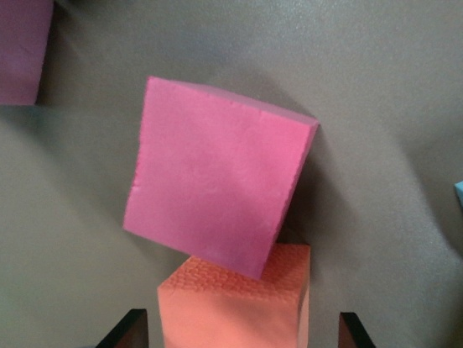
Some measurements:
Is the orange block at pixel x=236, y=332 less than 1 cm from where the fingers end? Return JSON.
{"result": false}
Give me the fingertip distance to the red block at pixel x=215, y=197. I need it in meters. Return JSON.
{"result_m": 0.081}
